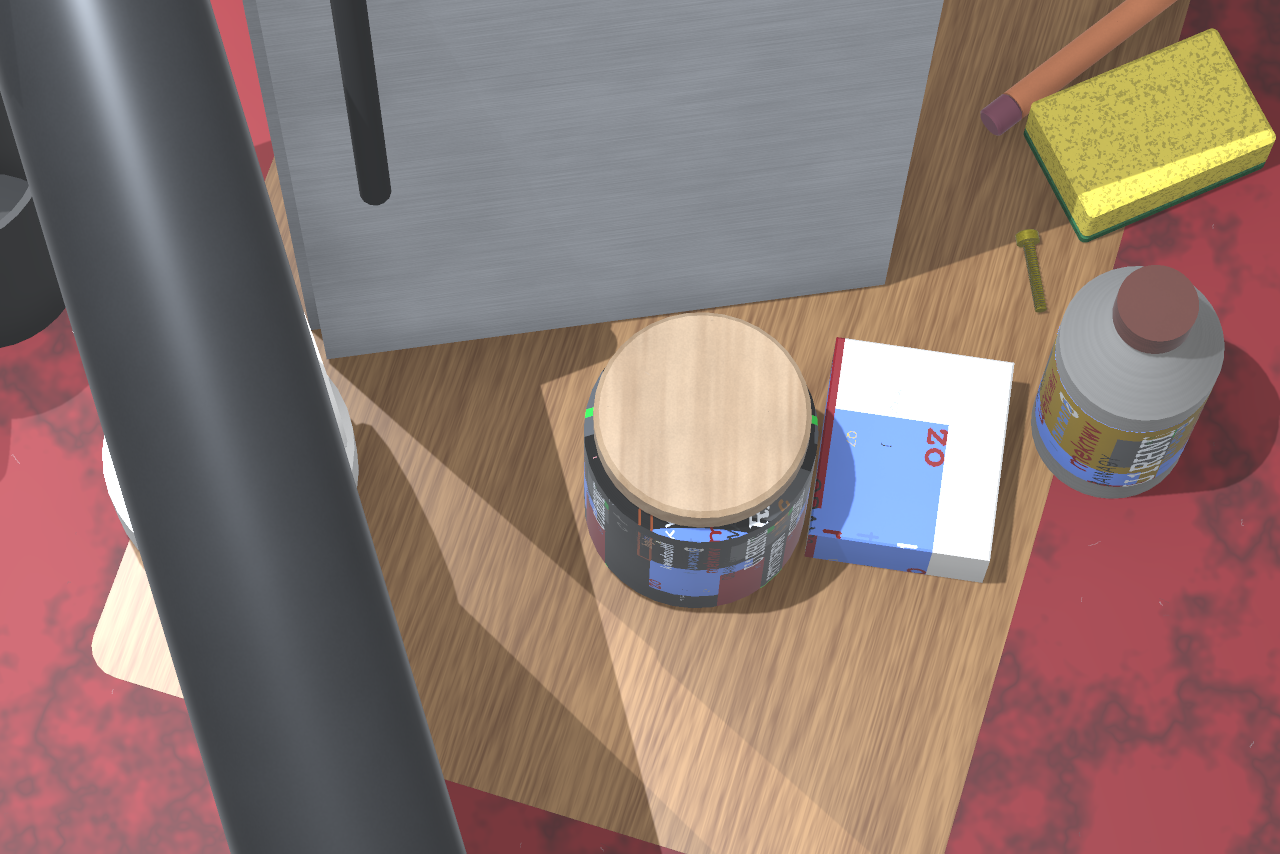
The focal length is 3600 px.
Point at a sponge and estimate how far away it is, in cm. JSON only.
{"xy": [1148, 135], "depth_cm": 144.9}
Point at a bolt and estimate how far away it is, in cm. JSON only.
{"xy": [1034, 274], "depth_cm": 145.3}
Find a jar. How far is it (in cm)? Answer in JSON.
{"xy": [698, 459], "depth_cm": 131.4}
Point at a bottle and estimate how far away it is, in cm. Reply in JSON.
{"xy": [1126, 380], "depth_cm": 133.2}
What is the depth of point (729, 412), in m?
1.321
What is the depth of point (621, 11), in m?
1.182
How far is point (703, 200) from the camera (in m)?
1.344
